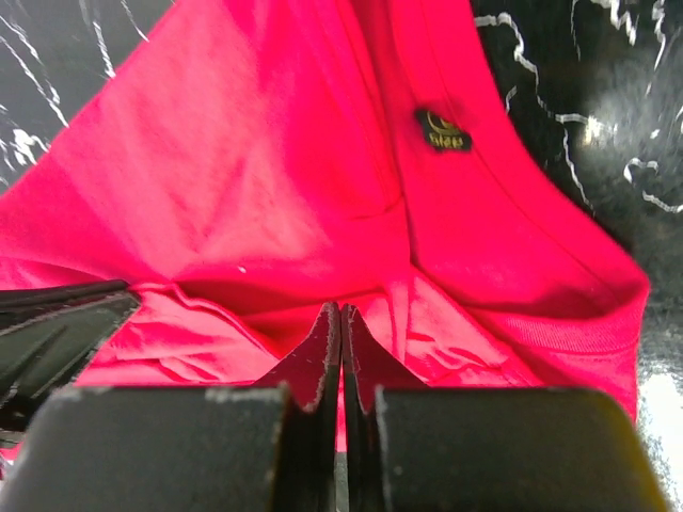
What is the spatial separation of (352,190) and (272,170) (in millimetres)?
32

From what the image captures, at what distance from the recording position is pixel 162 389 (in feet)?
0.113

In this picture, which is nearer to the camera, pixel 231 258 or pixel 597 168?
pixel 597 168

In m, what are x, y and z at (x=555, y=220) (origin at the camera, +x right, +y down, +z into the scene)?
(0.068, -0.013, 0.135)

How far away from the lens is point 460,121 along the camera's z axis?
133 mm

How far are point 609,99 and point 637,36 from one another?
1.6 centimetres

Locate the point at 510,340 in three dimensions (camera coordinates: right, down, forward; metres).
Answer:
(0.063, 0.031, 0.159)

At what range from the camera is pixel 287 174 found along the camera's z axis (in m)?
0.150

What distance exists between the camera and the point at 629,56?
114 mm

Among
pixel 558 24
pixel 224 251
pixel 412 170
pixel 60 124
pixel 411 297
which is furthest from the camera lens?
pixel 60 124

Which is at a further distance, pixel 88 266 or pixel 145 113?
pixel 88 266

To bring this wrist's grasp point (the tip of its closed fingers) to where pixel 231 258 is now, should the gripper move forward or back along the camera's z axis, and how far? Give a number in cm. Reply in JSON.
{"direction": "forward", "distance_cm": 4.3}

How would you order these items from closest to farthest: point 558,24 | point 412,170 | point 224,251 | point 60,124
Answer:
point 558,24 → point 412,170 → point 224,251 → point 60,124

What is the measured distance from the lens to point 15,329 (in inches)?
7.20

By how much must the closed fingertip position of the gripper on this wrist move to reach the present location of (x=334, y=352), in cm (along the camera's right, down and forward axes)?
(-0.1, 0.3, -4.9)

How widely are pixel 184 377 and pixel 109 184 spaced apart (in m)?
0.123

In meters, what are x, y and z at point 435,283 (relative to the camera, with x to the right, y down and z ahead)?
(0.034, 0.009, 0.160)

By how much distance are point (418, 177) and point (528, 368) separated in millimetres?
84

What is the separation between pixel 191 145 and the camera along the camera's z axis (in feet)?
0.565

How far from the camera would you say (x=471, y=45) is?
123 millimetres

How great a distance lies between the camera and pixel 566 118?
0.414 feet

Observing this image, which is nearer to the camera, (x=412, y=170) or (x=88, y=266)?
(x=412, y=170)

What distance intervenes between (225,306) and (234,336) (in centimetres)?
1.8

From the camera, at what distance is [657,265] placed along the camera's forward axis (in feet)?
0.442

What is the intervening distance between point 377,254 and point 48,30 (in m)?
0.182

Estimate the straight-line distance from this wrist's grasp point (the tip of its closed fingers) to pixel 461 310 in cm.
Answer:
4.7

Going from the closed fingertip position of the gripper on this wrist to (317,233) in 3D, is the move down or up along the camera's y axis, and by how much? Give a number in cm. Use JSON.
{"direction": "up", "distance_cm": 3.0}
